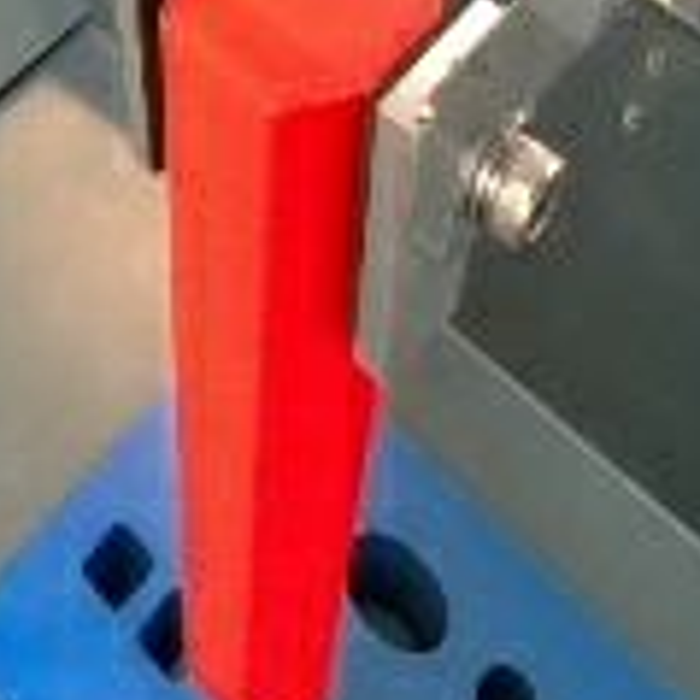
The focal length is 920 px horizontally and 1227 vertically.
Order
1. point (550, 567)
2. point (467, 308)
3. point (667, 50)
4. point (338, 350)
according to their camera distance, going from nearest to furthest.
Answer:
point (338, 350)
point (667, 50)
point (550, 567)
point (467, 308)

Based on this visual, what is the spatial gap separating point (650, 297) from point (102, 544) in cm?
23.6

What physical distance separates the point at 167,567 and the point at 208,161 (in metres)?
0.254

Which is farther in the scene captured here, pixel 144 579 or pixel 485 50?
pixel 144 579

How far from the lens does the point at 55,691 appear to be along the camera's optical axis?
330 millimetres

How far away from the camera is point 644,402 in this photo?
0.422m

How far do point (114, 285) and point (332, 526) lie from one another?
1.103ft

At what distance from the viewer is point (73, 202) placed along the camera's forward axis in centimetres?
50.1

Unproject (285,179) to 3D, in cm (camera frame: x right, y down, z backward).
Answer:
(-0.9, -1.6, -11.9)

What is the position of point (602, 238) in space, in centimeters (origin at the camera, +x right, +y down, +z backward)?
(10.3, -3.4, -39.5)

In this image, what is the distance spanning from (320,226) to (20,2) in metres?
0.480

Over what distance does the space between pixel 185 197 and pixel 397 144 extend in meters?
0.035

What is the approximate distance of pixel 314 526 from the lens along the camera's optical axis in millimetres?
166

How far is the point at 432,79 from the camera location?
115 millimetres

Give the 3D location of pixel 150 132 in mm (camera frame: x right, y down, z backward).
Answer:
(-29, -24, -132)

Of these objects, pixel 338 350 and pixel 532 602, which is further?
pixel 532 602

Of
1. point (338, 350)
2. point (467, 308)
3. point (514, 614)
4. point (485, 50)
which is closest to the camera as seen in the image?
point (485, 50)

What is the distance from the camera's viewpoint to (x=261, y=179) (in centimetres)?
11.9

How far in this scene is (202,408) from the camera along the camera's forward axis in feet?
0.500

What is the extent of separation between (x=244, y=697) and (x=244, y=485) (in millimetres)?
53

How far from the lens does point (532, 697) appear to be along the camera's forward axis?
13.75 inches

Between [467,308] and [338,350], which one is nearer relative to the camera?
[338,350]

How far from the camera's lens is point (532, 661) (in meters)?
0.353
